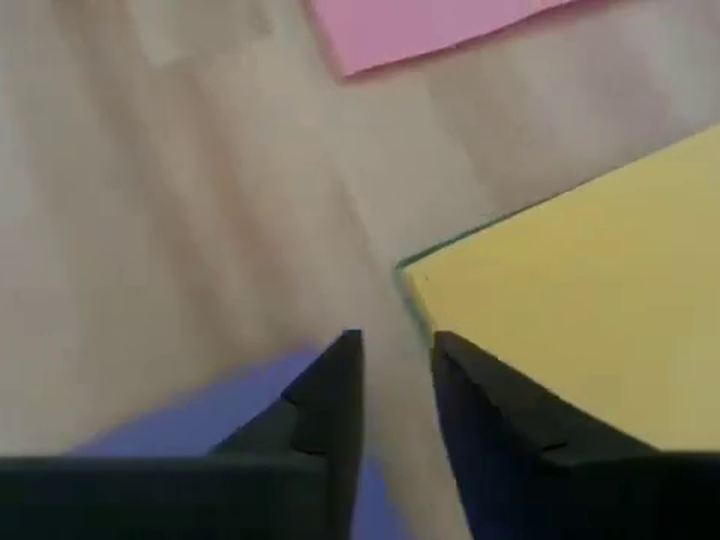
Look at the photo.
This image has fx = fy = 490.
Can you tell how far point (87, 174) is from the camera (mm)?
Roughly 158 millimetres from the viewpoint.

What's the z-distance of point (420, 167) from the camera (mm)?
170 millimetres, roughly.

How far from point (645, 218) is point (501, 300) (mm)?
Best guess: 63 millimetres.

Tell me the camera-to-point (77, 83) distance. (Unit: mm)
It's 165 millimetres away.

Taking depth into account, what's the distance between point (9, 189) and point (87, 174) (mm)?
Close to 24 millimetres.

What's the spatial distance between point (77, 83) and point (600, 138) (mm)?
Best guess: 186 millimetres.

